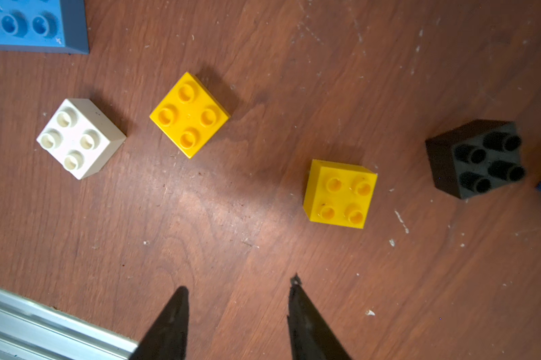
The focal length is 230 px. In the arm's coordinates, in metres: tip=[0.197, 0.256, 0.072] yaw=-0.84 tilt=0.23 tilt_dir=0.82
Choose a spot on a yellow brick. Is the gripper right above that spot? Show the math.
Yellow brick: pixel (189, 115)
Spot straight below the gripper: (248, 228)
Error right in the picture ≈ -0.032 m
Error up in the picture ≈ 0.070 m
Picture right, in the arm's axes = (cos(yaw), sin(yaw)) = (cos(-0.84), sin(-0.84)) = (0.667, -0.745)
Picture up, in the arm's axes = (-sin(yaw), cos(yaw)) = (0.745, 0.667)
Move = error right × picture right + error up × picture up = -0.032 × (0.667, -0.745) + 0.070 × (0.745, 0.667) = (0.031, 0.071) m
New position = tip + move = (0.197, 0.256) + (0.031, 0.071) = (0.228, 0.327) m
Length of the move = √(0.031² + 0.071²) = 0.077 m
Lined up (within 0.02 m)? 0.077 ≥ 0.02, so no
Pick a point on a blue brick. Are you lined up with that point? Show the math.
Blue brick: pixel (20, 11)
Spot straight below the gripper: (248, 228)
Error right in the picture ≈ -0.114 m
Error up in the picture ≈ 0.117 m
Picture right, in the arm's axes = (cos(yaw), sin(yaw)) = (cos(-0.84), sin(-0.84)) = (0.667, -0.745)
Picture up, in the arm's axes = (-sin(yaw), cos(yaw)) = (0.745, 0.667)
Move = error right × picture right + error up × picture up = -0.114 × (0.667, -0.745) + 0.117 × (0.745, 0.667) = (0.011, 0.163) m
New position = tip + move = (0.197, 0.256) + (0.011, 0.163) = (0.208, 0.419) m
Length of the move = √(0.011² + 0.163²) = 0.163 m
Lined up (within 0.02 m)? 0.163 ≥ 0.02, so no
